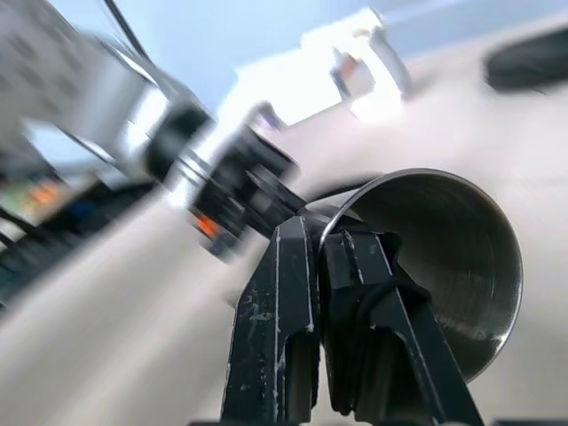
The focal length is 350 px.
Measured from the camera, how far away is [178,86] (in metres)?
0.185

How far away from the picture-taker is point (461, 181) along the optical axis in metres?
0.088

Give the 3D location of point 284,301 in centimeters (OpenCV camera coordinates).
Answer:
(0.1, 1.6, 6.2)

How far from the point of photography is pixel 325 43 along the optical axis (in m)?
0.451

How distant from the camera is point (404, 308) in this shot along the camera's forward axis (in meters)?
0.061

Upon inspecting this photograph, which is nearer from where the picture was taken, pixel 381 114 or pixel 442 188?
pixel 442 188

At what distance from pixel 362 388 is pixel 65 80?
0.179 metres

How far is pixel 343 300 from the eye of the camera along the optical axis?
64 mm

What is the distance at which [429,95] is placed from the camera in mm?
407

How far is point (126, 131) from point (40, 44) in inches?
1.99

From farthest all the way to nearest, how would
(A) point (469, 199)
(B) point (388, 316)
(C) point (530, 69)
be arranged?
(C) point (530, 69) > (A) point (469, 199) > (B) point (388, 316)

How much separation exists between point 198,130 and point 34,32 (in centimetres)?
7.9

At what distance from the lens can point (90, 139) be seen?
0.180m

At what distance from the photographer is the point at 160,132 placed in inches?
7.11

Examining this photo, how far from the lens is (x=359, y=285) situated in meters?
0.065

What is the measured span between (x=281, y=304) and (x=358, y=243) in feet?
0.072

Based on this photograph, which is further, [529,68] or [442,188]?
[529,68]

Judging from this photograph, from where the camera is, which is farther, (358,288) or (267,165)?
(267,165)

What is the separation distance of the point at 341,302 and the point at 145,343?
0.264 meters

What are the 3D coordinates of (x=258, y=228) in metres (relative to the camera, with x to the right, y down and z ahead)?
(-0.010, 0.008, 0.176)

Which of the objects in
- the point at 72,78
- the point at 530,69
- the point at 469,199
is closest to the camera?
the point at 469,199

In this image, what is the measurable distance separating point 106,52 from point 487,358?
0.650 feet

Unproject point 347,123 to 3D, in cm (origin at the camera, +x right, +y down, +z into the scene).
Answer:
(8.9, -11.6, 45.9)
